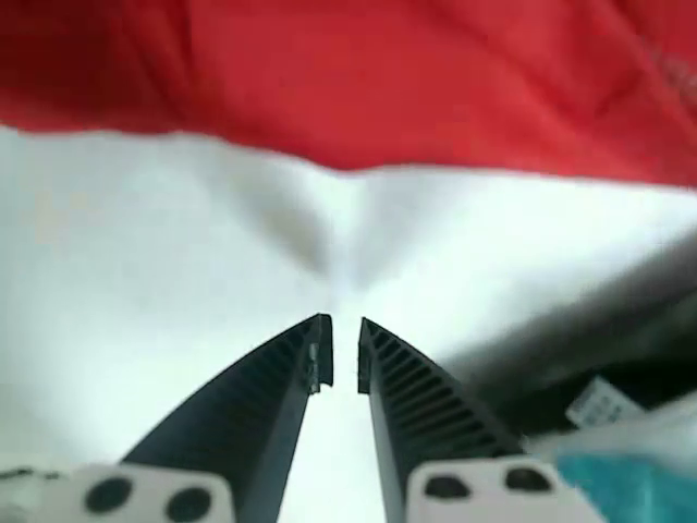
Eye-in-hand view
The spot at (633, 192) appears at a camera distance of 10.2 cm.
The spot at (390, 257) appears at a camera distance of 12.3 cm.
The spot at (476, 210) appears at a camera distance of 11.2 cm.
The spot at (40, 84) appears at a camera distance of 11.2 cm.
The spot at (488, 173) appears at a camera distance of 10.6 cm.
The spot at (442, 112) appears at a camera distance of 10.1 cm.
